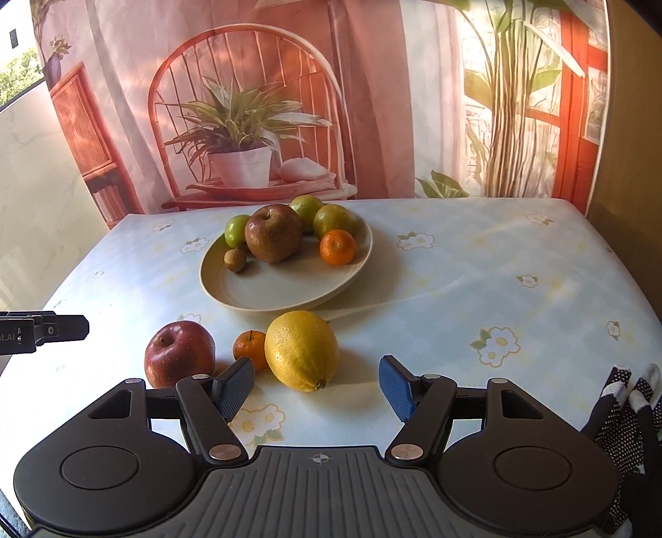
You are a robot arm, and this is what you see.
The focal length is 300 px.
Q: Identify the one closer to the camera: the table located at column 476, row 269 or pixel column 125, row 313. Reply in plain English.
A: Looking at the table located at column 476, row 269 and pixel column 125, row 313, what sits nearer the lens is the table located at column 476, row 269.
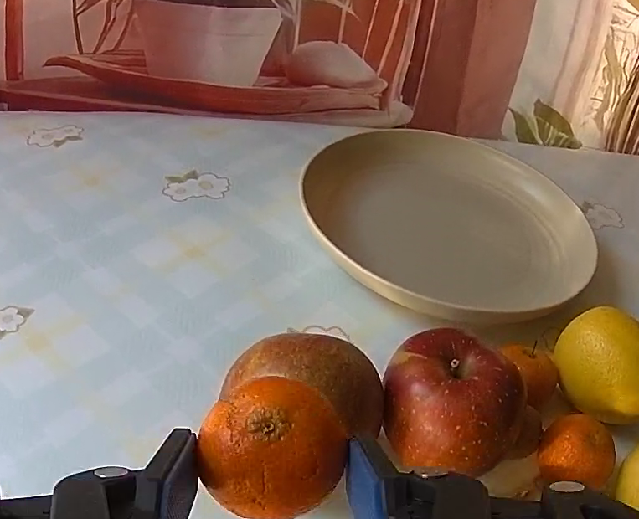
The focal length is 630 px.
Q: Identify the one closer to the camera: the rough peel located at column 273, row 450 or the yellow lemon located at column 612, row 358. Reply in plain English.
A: Looking at the rough peel located at column 273, row 450 and the yellow lemon located at column 612, row 358, what sits nearer the lens is the rough peel.
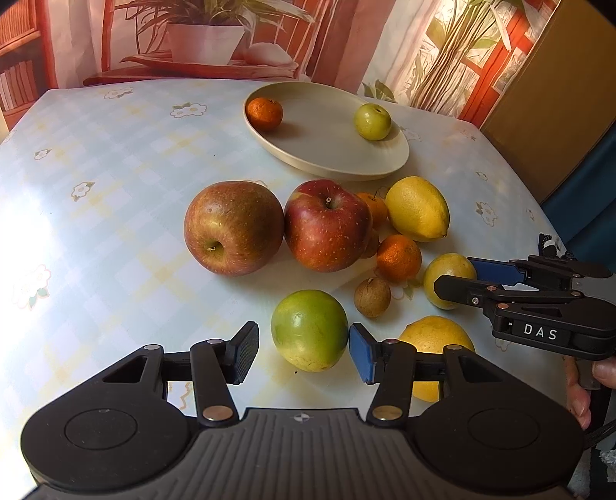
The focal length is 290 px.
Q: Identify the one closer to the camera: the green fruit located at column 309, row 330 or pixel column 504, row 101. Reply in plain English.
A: Looking at the green fruit located at column 309, row 330 and pixel column 504, row 101, what sits nearer the lens is the green fruit located at column 309, row 330.
